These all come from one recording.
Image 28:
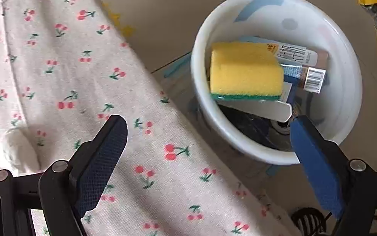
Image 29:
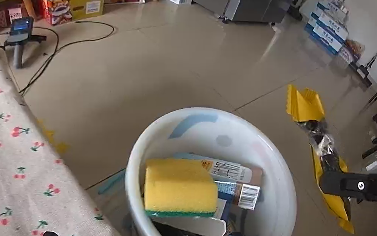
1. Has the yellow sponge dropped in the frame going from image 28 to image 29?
yes
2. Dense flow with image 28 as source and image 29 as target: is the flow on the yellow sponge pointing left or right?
left
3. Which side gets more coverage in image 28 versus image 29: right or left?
left
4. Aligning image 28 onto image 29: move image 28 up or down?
down
